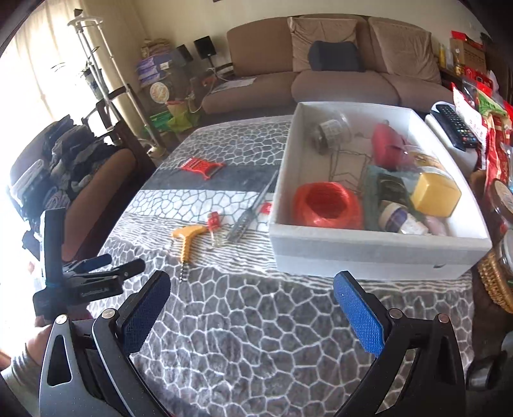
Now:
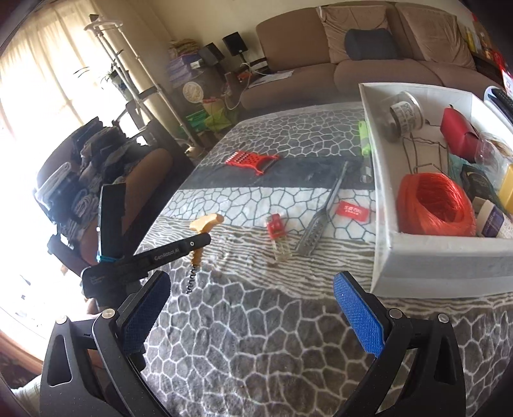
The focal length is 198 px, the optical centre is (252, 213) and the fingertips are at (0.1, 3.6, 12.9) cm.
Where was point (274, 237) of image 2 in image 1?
[212, 229]
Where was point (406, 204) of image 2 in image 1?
[297, 204]
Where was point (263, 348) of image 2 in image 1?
[202, 311]
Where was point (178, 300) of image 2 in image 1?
[140, 279]
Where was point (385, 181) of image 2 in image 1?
[277, 189]
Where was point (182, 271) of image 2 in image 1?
[143, 257]
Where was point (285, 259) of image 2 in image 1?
[219, 246]
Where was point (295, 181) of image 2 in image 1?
[233, 185]
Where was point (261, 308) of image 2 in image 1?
[201, 281]
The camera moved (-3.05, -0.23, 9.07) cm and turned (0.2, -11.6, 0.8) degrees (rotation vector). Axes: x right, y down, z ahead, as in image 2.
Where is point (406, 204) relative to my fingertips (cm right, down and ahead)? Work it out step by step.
Match in image 1: (297, 204)
Lens distortion: too large to triangulate
Estimated depth ~ 13.1 cm
Right of the camera ~ 13.2 cm
Down from the camera ~ -0.7 cm
Offset = (right, down, depth) - fingertips = (13.2, -0.7, 13.1) - (0.1, 3.6, 12.9) = (13.1, -4.3, 0.2) cm
Between the fingers? no
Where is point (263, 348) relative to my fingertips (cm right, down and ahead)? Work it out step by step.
Match in image 1: (202, 311)
Lens distortion: too large to triangulate
Estimated depth ~ 18.3 cm
Right of the camera ~ 1.2 cm
Down from the camera ~ 15.1 cm
Offset = (right, down, depth) - fingertips = (1.2, 15.1, 18.3) - (0.1, 3.6, 12.9) = (1.1, 11.5, 5.4) cm
Between the fingers? no
